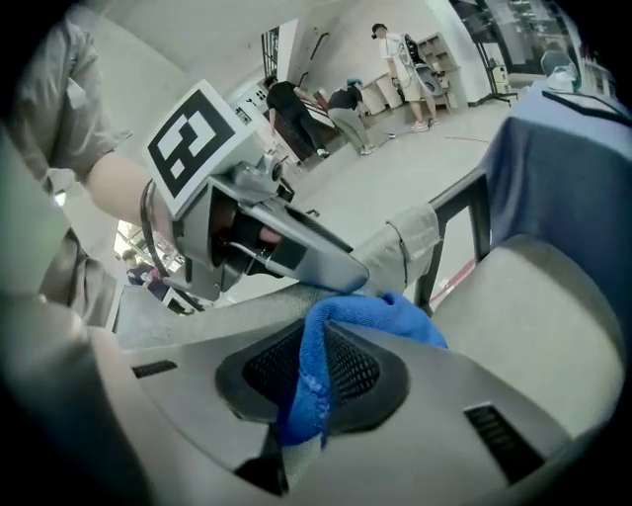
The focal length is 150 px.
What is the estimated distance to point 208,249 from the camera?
0.08m

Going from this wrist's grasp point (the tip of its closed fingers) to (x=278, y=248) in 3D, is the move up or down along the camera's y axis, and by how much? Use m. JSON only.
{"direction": "up", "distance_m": 0.053}

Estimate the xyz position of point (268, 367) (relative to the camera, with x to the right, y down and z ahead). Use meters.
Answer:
(-0.027, 0.064, 0.066)

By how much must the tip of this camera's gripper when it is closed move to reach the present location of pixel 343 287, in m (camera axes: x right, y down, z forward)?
(0.027, -0.023, 0.007)

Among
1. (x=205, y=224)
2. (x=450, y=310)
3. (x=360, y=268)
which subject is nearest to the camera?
(x=205, y=224)

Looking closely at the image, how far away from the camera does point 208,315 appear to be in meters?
0.09

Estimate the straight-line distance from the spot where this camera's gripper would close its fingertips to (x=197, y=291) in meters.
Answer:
0.10

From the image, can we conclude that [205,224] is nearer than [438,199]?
Yes

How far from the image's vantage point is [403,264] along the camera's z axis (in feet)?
0.51

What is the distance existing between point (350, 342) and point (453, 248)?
83.5 cm

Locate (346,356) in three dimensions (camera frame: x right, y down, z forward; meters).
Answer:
(0.017, 0.064, 0.077)

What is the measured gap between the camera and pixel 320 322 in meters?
0.10

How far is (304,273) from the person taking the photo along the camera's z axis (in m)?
0.10

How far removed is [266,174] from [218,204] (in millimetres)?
53

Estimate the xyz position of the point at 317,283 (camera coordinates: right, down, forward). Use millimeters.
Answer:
(0, 25, 107)

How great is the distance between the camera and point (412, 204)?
0.97m

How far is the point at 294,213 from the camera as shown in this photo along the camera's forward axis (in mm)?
147

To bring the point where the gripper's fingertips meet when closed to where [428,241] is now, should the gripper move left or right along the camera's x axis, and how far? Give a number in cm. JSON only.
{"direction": "right", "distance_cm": 13.4}

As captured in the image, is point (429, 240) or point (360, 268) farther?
point (429, 240)

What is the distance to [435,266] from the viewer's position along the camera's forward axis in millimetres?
196

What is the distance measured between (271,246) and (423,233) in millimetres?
156

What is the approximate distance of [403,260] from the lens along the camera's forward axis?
153 millimetres

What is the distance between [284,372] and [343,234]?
121.7 centimetres

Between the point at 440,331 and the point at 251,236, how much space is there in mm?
323

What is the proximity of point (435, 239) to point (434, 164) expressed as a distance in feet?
4.79

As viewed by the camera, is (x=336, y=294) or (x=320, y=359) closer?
(x=320, y=359)

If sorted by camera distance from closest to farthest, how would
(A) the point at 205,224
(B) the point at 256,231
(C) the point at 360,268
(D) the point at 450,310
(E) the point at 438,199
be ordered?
1. (A) the point at 205,224
2. (B) the point at 256,231
3. (C) the point at 360,268
4. (E) the point at 438,199
5. (D) the point at 450,310
